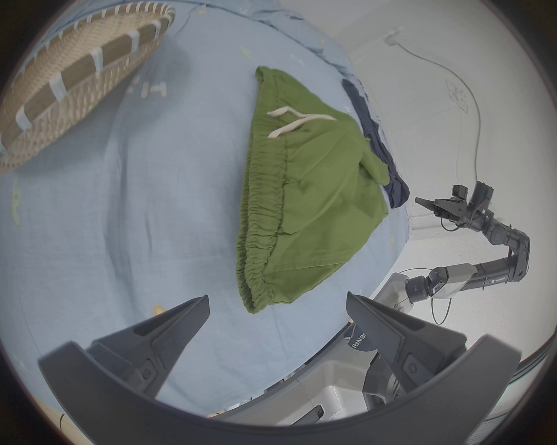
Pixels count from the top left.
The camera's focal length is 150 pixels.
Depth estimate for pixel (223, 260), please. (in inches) About 5 inches from the camera.
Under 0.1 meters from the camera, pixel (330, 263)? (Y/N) N.
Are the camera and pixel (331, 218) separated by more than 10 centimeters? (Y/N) Y.
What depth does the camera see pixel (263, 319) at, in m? Close to 0.15 meters.
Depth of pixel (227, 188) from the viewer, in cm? Maybe 15 centimeters.
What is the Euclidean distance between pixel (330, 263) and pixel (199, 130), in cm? Around 23 centimeters, point to point.
